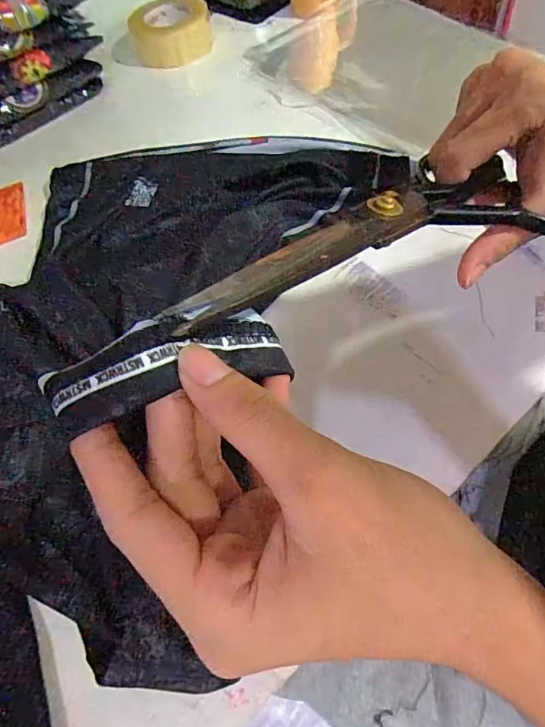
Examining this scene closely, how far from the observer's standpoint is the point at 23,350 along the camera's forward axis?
0.419 meters

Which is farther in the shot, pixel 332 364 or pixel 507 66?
pixel 332 364

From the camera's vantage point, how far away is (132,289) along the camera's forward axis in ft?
1.565

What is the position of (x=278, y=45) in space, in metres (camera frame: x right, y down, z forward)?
(0.009, -0.500, 0.709)

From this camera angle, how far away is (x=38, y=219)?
55.3 cm

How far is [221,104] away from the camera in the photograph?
0.667 metres

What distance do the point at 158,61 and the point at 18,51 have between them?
0.688 ft

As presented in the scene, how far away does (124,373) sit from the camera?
13.4 centimetres

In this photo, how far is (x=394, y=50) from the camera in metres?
0.696

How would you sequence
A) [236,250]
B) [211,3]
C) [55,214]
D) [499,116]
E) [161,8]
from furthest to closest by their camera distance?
[211,3]
[161,8]
[55,214]
[236,250]
[499,116]

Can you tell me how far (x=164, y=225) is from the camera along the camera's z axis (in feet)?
1.751

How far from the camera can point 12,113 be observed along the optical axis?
2.071 feet

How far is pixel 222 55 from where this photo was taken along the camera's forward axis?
2.282ft

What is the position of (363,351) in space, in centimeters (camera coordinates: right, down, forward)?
(8.5, -1.1, 41.9)

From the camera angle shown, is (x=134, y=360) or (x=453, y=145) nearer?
(x=134, y=360)

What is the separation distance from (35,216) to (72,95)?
0.811 feet

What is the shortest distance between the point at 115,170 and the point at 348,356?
39.9 cm

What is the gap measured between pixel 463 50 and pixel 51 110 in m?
0.619

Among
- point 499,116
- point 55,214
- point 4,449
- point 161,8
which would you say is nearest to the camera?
point 499,116

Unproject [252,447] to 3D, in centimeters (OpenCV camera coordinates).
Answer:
(-0.6, 2.4, 12.9)

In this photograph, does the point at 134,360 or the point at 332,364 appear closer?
the point at 134,360

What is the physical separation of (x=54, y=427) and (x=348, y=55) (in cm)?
68.0

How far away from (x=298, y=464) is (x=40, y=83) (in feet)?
2.425
